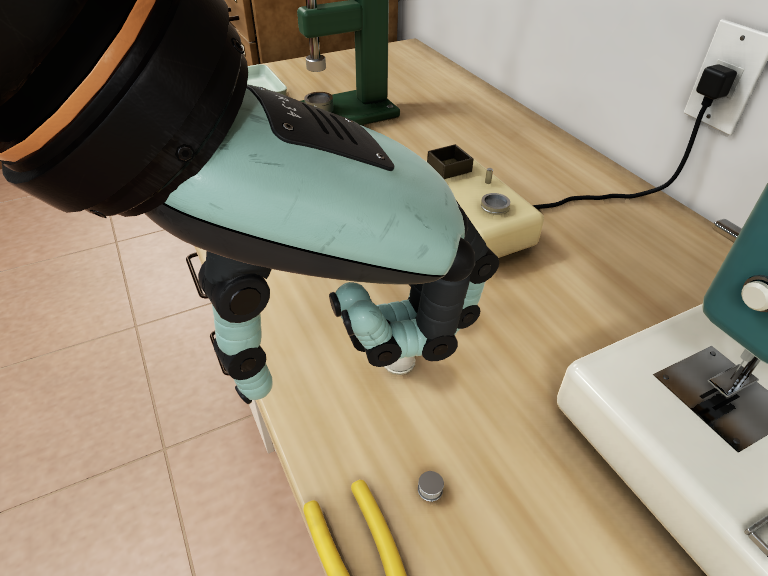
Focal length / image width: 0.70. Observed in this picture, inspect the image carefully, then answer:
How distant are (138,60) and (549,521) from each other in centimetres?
43.2

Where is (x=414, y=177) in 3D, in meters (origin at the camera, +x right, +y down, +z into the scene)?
(0.009, -0.034, 0.168)

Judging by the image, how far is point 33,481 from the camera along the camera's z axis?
1.255 m

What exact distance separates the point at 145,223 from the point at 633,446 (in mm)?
1948

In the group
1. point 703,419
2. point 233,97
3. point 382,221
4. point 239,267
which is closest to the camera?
point 233,97

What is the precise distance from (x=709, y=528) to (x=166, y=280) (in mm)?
1693

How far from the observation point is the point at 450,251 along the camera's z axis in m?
0.164

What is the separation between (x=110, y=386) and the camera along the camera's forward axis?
1.455 meters

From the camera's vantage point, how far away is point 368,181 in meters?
0.149

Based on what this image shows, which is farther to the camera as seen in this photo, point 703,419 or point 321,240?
point 703,419

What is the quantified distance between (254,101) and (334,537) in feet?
1.192

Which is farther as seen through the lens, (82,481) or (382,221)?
(82,481)

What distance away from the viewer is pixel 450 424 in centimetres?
49.2

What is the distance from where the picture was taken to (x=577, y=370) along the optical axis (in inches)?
17.84

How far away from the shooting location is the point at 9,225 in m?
1.986

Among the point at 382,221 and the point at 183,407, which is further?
the point at 183,407

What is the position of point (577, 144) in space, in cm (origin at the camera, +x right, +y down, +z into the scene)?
(31.5, -23.4, 88.4)

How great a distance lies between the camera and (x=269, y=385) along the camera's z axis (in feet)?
0.790

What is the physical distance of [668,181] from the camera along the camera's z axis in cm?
73.6

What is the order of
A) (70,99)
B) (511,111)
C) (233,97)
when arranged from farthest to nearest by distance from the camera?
(511,111)
(233,97)
(70,99)

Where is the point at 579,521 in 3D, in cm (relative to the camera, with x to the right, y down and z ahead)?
(15.4, 18.4, 42.7)

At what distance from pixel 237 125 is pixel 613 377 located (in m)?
0.399

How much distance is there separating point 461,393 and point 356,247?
395 mm
